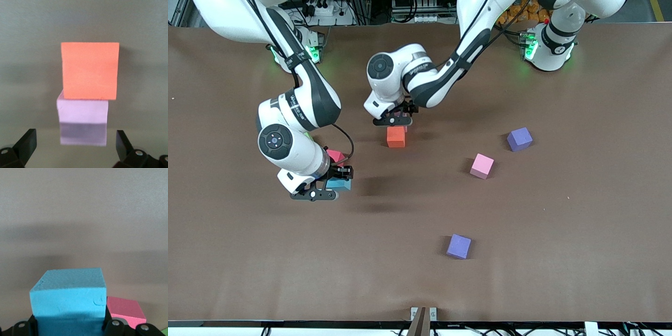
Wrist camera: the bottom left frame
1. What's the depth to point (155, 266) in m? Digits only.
0.295
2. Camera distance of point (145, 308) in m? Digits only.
0.318
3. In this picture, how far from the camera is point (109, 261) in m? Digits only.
0.299
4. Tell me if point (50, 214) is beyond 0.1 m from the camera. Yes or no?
Yes.
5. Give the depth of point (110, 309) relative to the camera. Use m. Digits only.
0.276
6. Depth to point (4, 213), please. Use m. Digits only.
0.290
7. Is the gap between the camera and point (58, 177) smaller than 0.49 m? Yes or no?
Yes.
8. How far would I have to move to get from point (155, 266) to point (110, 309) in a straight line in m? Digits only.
0.117
